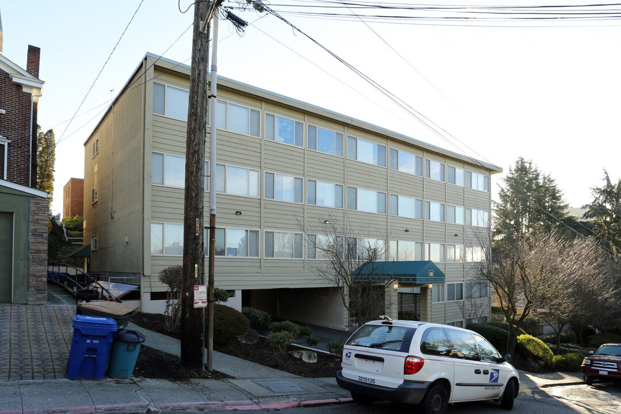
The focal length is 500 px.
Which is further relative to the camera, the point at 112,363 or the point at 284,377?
the point at 284,377

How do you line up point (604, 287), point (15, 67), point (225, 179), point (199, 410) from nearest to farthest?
1. point (199, 410)
2. point (15, 67)
3. point (225, 179)
4. point (604, 287)

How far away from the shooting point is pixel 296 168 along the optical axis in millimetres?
22875

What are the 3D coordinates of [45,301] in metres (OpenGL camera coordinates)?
(-7.84, -2.80, -14.88)

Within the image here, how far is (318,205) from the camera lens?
23688mm

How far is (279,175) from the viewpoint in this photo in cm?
2223

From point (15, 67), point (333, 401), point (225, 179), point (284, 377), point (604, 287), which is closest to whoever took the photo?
point (333, 401)

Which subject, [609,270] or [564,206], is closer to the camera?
[609,270]

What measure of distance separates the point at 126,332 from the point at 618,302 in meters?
25.7

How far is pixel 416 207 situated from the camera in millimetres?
29562

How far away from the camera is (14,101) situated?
1730 cm

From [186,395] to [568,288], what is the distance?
664 inches

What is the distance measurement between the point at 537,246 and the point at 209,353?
1531 centimetres

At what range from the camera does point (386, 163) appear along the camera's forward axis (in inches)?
1086

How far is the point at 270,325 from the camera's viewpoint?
1595cm

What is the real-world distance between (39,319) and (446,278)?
79.5ft

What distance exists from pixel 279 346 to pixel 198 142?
527cm

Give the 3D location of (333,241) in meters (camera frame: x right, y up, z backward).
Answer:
(0.89, -1.30, -19.17)

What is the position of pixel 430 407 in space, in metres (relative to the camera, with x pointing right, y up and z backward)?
(1.86, -3.09, -7.75)

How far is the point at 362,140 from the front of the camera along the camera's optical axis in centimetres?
2627

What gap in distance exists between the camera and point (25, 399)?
6.96m

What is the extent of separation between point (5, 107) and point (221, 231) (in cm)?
861

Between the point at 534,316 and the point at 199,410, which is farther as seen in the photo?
the point at 534,316
